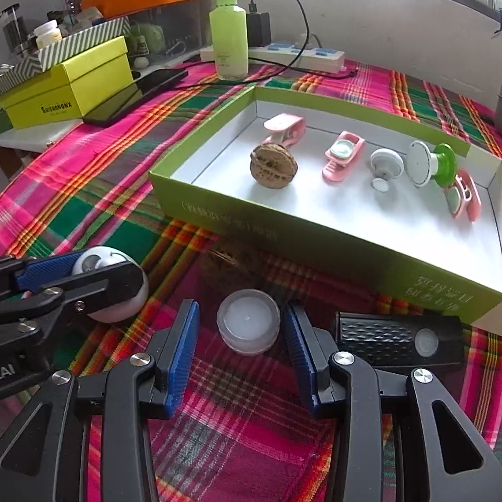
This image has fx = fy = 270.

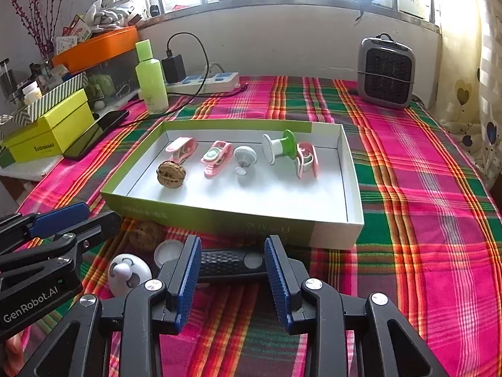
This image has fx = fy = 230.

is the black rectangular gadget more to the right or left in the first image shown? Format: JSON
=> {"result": "right"}
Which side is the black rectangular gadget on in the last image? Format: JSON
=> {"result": "left"}
